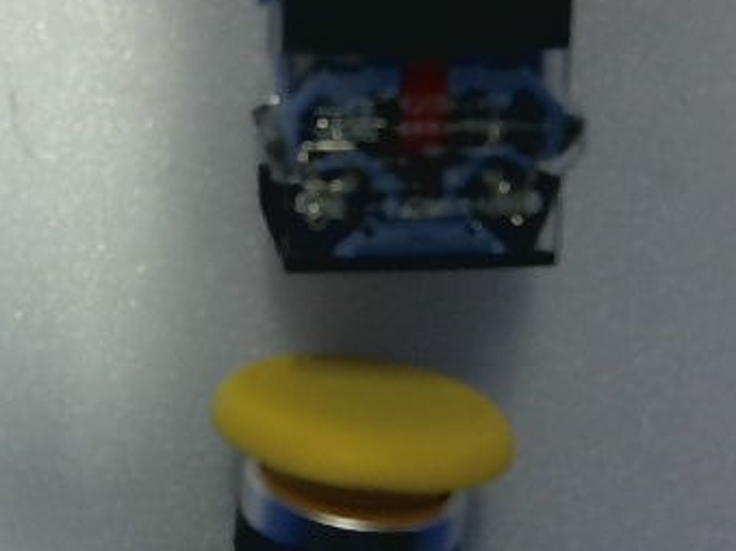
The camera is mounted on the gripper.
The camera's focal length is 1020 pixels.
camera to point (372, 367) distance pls Estimated at 161 millimetres.
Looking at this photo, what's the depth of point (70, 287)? The camera is 162 millimetres from point (70, 287).
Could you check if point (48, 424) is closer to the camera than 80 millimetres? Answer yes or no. No
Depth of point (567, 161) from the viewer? Around 132 millimetres.
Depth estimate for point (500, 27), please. Point (500, 27) sits about 127 millimetres away.
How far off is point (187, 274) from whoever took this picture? Point (187, 274) sits about 164 millimetres away.
